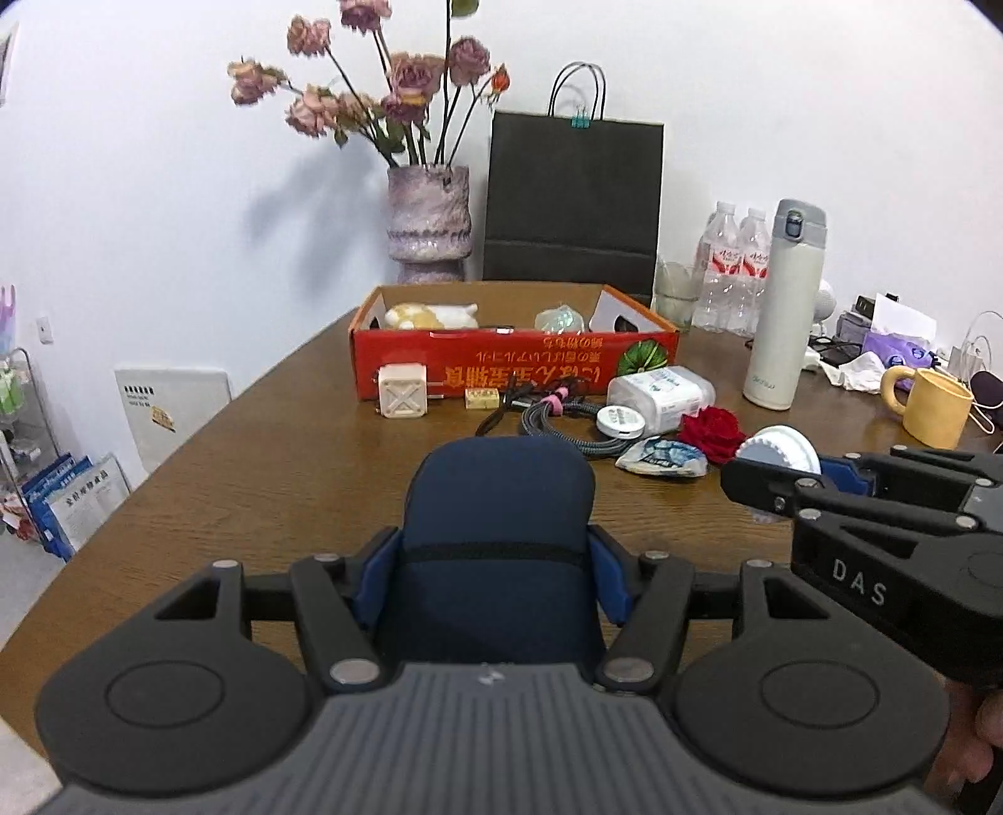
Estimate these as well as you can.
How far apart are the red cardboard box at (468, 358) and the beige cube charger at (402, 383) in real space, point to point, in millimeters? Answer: The distance is about 68 millimeters.
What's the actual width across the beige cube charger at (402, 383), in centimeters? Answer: roughly 4.3 centimeters
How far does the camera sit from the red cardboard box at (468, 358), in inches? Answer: Maybe 16.8 inches.
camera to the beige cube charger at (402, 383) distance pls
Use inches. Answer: 15.7 inches from the camera.
